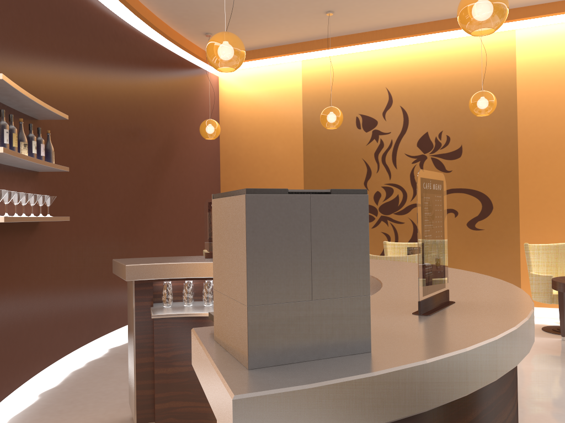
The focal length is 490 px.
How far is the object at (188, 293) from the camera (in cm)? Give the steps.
Opposite edges: (188, 280), (188, 306)
Actual size ≈ 16.6 cm
Size in pixels = 306 − 280 = 26 px
Distance from the camera = focal length × actual size ÷ size in pixels = 490 × 16.6 ÷ 26 = 312.8 cm
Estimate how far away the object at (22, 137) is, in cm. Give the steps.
Opposite edges: (21, 118), (23, 154)
Actual size ≈ 26.8 cm
Size in pixels = √((23 − 21)² + (154 − 118)²) = 36 px
Distance from the camera = focal length × actual size ÷ size in pixels = 490 × 26.8 ÷ 36 = 364.8 cm
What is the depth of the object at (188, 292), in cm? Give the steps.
Opposite edges: (188, 280), (188, 304)
Actual size ≈ 15.8 cm
Size in pixels = 304 − 280 = 24 px
Distance from the camera = focal length × actual size ÷ size in pixels = 490 × 15.8 ÷ 24 = 322.6 cm
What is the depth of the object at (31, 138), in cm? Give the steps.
Opposite edges: (30, 123), (33, 157)
Actual size ≈ 26.2 cm
Size in pixels = √((33 − 30)² + (157 − 123)²) = 34 px
Distance from the camera = focal length × actual size ÷ size in pixels = 490 × 26.2 ÷ 34 = 377.6 cm
